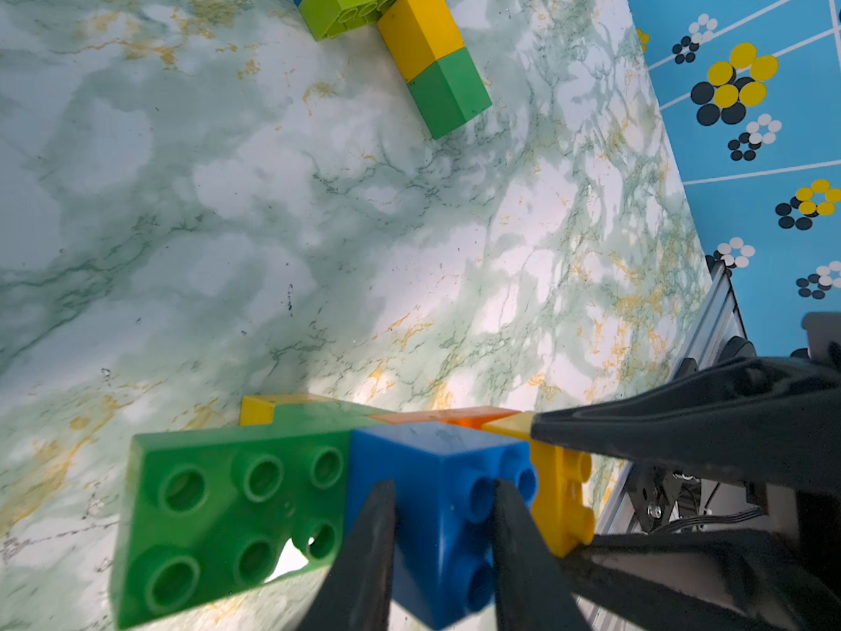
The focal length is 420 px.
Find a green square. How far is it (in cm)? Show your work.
Location: (449, 93)
Edge pixels: (418, 109), (480, 78)
Size in pixels = sqrt((480 - 418)^2 + (109 - 78)^2) = 69 px
Real size ≈ 4.3 cm
Depth = focal length * real size / size in pixels = 420 * 4.3 / 69 = 26.2 cm
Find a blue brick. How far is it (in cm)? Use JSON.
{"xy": [441, 462], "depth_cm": 8.6}
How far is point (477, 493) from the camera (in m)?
0.09
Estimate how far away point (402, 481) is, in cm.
9.2
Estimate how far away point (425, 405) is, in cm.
25.2
